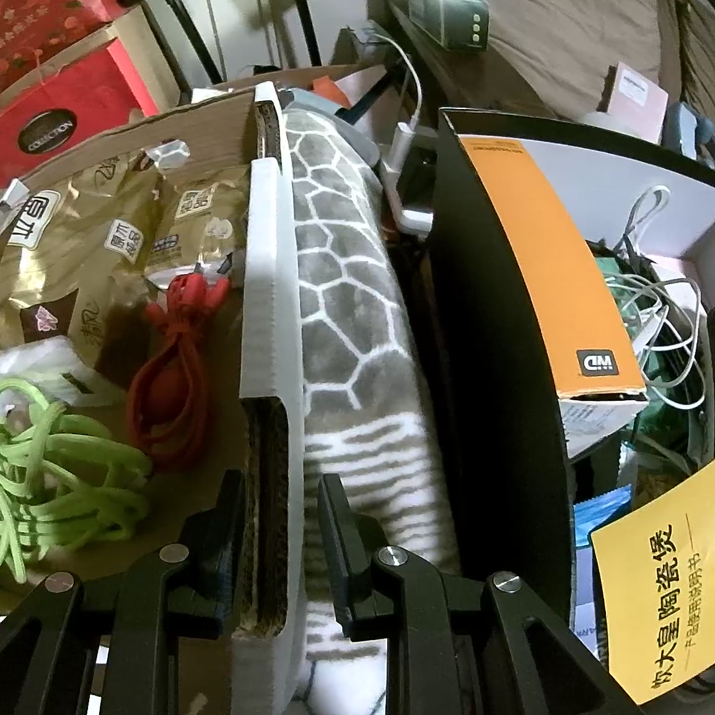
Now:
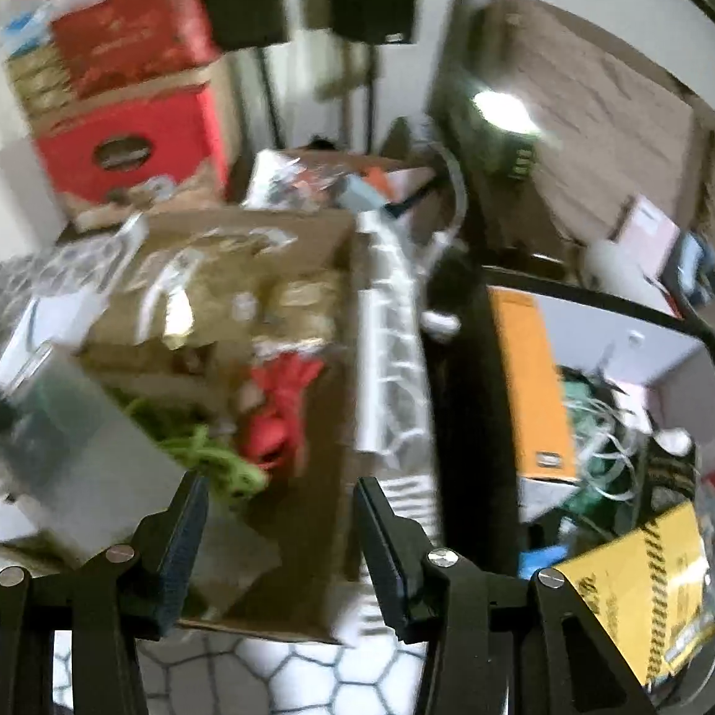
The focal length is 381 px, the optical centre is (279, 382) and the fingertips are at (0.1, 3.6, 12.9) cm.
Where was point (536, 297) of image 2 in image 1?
[522, 142]
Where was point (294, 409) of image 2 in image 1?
[194, 348]
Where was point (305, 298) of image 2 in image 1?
[198, 204]
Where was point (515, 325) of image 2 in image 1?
[498, 178]
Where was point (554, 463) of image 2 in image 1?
[607, 367]
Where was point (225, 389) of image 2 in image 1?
[99, 345]
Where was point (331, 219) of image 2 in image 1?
[227, 107]
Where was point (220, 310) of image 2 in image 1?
[84, 248]
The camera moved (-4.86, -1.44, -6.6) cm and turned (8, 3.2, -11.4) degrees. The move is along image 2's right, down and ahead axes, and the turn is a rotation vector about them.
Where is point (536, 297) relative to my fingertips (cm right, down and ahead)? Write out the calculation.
In image 1: (522, 142)
Lens distortion: too large to triangulate
Depth ~ 22.4 cm
Right of the camera ~ 18.5 cm
Down from the camera ~ -6.1 cm
From the fingertips = (right, down, depth) - fingertips = (18.5, -6.1, 22.4) - (0.1, 3.6, 12.9) = (18.4, -9.7, 9.5) cm
Between the fingers? no
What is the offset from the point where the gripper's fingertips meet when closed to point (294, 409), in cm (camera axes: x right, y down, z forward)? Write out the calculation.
In image 1: (194, 348)
Lens distortion: small
Without the rotation = (194, 348) rotated by (-8, -3.2, 11.4) degrees = (175, 382)
Disparity in x = 175 - 294 = -119 px
Pixels from centre = 175 - 279 = -104 px
Depth = (focal length * move right - pixels from centre * move ahead) / disparity = (381 * (-4.86) - (-104) * (-6.6)) / (-119) = (-1851.66 - 686.4) / (-119) = -2538.06 / (-119) = 21.3 cm
Right of the camera = (x - centre x) * depth / focal length = (294 - 279) * 21.3 / 381 = 0.8 cm
Down from the camera = (y - centre y) * depth / focal length = (409 - 382) * 21.3 / 381 = 1.5 cm
From the fingertips = (right, down, depth) - fingertips = (0.8, 1.5, 21.3) - (0.1, 3.6, 12.9) = (0.7, -2.1, 8.4) cm
Between the fingers? no
